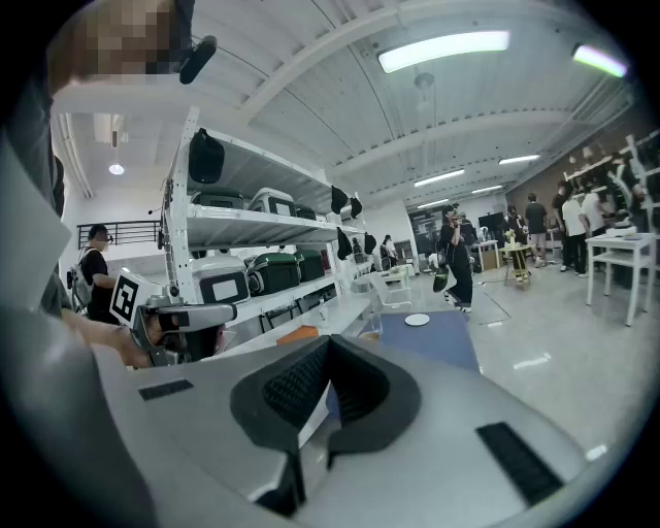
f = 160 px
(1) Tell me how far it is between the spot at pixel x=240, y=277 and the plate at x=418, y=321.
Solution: 107 centimeters
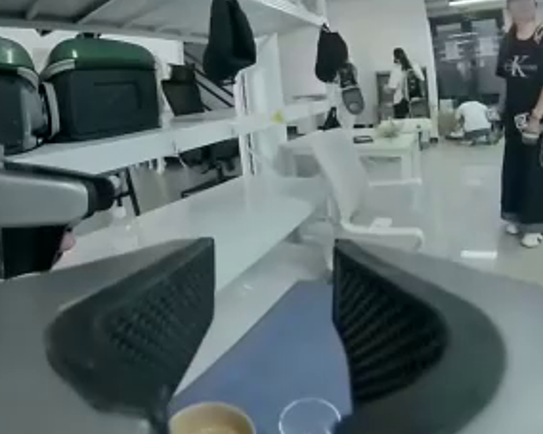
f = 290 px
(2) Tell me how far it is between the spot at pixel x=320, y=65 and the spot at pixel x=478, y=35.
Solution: 463 centimeters
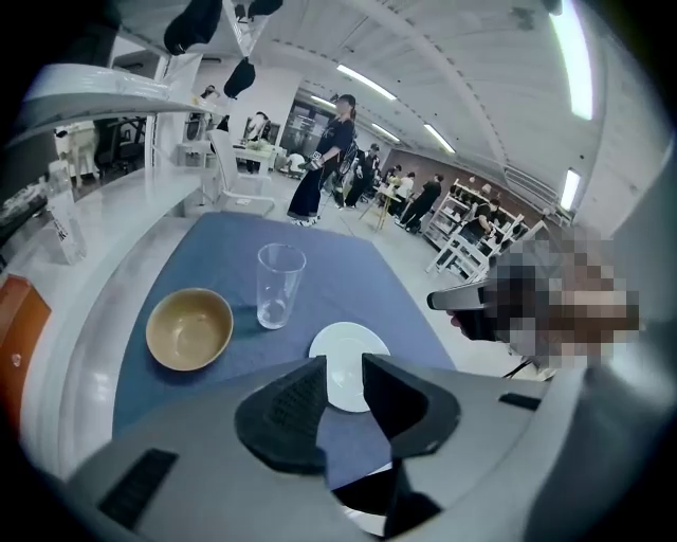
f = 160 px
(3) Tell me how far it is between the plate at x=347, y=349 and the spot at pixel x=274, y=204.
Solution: 88 centimeters
